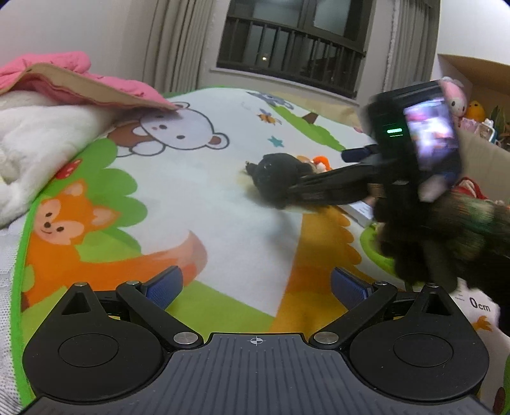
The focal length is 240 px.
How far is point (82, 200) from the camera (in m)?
0.234
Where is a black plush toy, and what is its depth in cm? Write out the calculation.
Position in the image: (280, 170)
Endpoints: (259, 191), (290, 155)
Size in pixels = sqrt((290 - 259)^2 + (191 - 155)^2) = 48 px
Actual size ≈ 6.6 cm
Depth = focal length * actual size / size in pixels = 240 * 6.6 / 48 = 33.0 cm
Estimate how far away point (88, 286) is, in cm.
7.8
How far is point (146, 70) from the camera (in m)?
1.612
